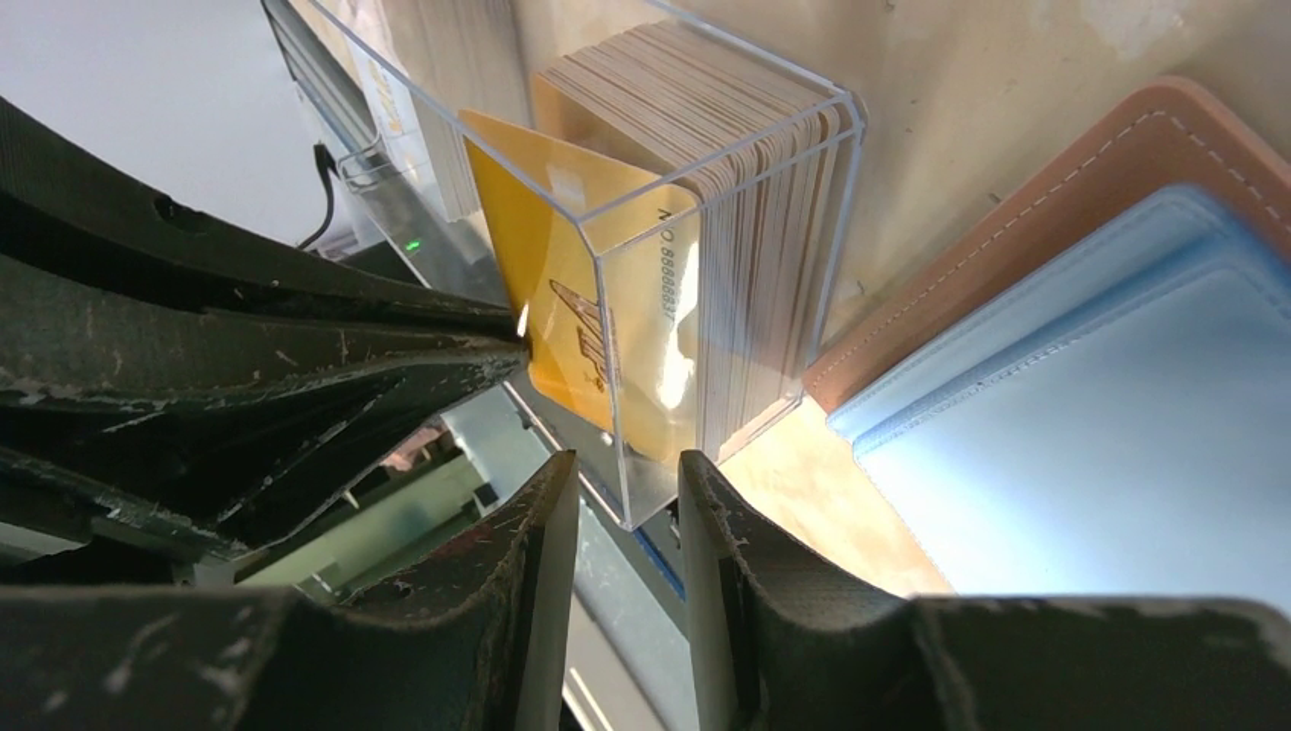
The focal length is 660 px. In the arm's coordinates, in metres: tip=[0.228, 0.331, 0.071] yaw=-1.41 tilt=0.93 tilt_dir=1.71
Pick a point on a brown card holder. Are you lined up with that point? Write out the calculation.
Brown card holder: pixel (1171, 137)
Where the gripper would land, going straight down: (633, 457)
Offset right in the image ≈ 0.049 m
Offset up in the image ≈ 0.087 m
Image right, in the arm's axes = (cos(yaw), sin(yaw)) = (cos(-1.41), sin(-1.41)) = (0.160, -0.987)
Image up, in the arm's axes = (-sin(yaw), cos(yaw)) = (0.987, 0.160)
Move = offset right * image right + offset up * image up = 0.049 * (0.160, -0.987) + 0.087 * (0.987, 0.160) = (0.094, -0.034) m
Target = tip + move = (0.228, 0.331) + (0.094, -0.034) = (0.322, 0.297) m
Length of the move = sqrt(0.094^2 + (-0.034)^2) = 0.100 m
Lined up (within 0.02 m)? 0.100 >= 0.02, so no
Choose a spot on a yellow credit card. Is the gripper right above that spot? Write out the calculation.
Yellow credit card: pixel (548, 247)
Where the gripper would land, going straight down: (633, 457)
Offset right in the image ≈ -0.025 m
Offset up in the image ≈ 0.044 m
Image right, in the arm's axes = (cos(yaw), sin(yaw)) = (cos(-1.41), sin(-1.41)) = (0.160, -0.987)
Image up, in the arm's axes = (-sin(yaw), cos(yaw)) = (0.987, 0.160)
Move = offset right * image right + offset up * image up = -0.025 * (0.160, -0.987) + 0.044 * (0.987, 0.160) = (0.039, 0.032) m
Target = tip + move = (0.228, 0.331) + (0.039, 0.032) = (0.267, 0.363) m
Length of the move = sqrt(0.039^2 + 0.032^2) = 0.050 m
Lined up (within 0.02 m)? 0.050 >= 0.02, so no
